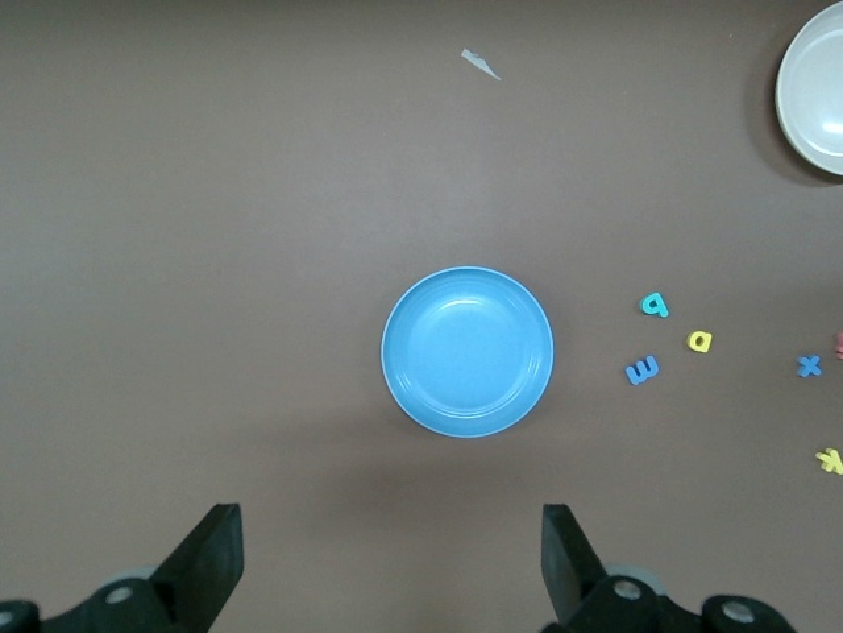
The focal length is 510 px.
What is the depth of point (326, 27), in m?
0.583
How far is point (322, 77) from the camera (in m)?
0.587
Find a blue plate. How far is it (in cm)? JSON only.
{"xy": [466, 348], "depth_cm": 60.6}
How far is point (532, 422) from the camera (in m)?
0.618
